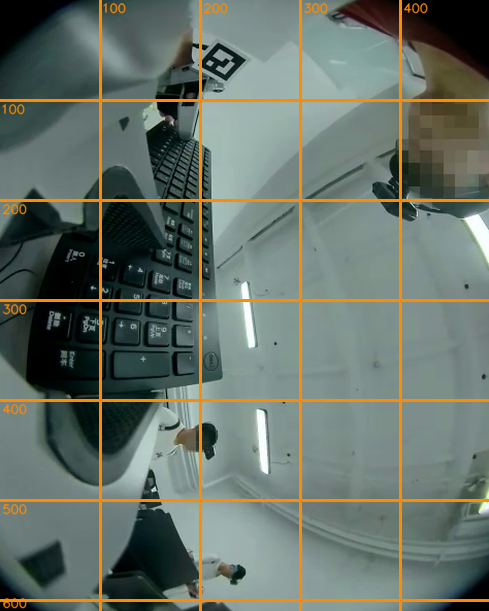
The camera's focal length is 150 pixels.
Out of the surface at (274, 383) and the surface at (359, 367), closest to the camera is the surface at (359, 367).
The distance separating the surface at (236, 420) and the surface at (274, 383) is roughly 1.37 m.
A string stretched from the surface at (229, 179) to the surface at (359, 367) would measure 3.16 m.
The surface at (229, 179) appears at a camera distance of 2.01 m.
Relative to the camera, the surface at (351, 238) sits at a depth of 2.00 m.
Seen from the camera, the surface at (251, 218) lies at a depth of 2.90 m.
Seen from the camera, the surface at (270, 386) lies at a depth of 2.59 m.
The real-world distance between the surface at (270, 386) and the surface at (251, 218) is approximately 3.24 m.
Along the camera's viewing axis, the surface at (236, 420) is 2.97 m out.
